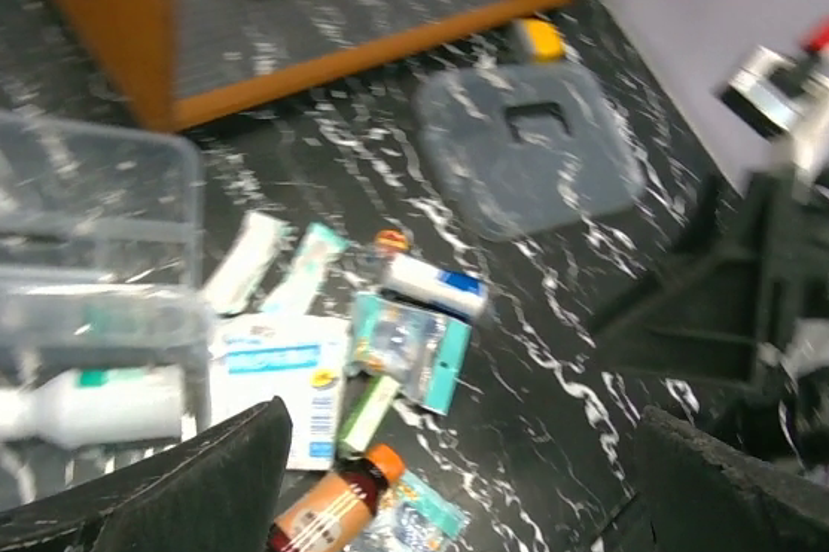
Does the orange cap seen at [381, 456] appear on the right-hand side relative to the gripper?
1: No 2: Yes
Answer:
1
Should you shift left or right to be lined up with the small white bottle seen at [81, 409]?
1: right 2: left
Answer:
2
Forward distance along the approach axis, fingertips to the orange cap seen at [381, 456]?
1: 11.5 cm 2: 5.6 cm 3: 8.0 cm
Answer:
1
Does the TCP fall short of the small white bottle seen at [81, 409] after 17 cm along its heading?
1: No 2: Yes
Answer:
1
